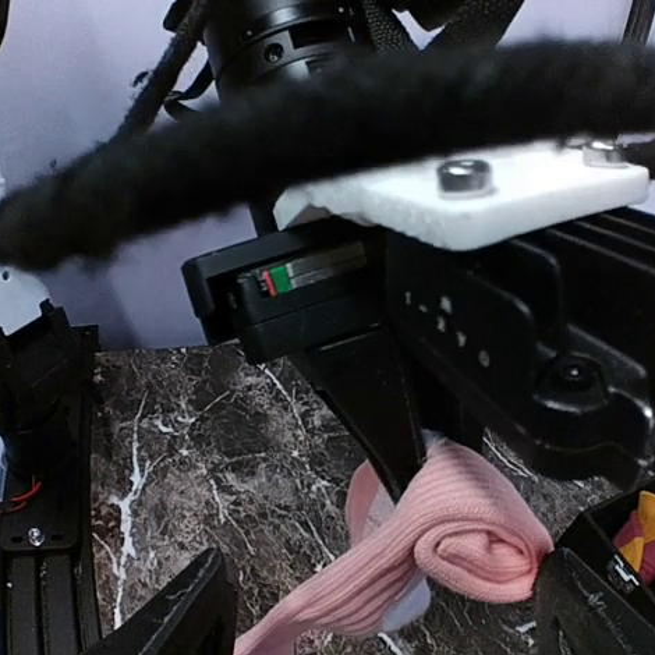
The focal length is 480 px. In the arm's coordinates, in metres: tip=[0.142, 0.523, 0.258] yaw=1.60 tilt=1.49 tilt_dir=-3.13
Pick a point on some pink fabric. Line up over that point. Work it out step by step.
Pink fabric: pixel (463, 530)
Where the gripper would land: (388, 577)
Offset right in the picture ~ 0.016 m
Offset up in the picture ~ 0.011 m
Picture right, in the arm's axes = (cos(yaw), sin(yaw)) = (cos(1.60), sin(1.60)) = (-0.029, 1.000)
Picture up, in the arm's axes = (-sin(yaw), cos(yaw)) = (-1.000, -0.029)
Move = offset right * picture right + offset up * picture up = 0.016 * (-0.029, 1.000) + 0.011 * (-1.000, -0.029) = (-0.011, 0.016) m
Target = tip + move = (0.142, 0.523) + (-0.011, 0.016) = (0.131, 0.539) m
Distance to move = sqrt((-0.011)**2 + 0.016**2) = 0.019 m
Lined up before moving (within 0.02 m)? 0.019 < 0.02, so yes
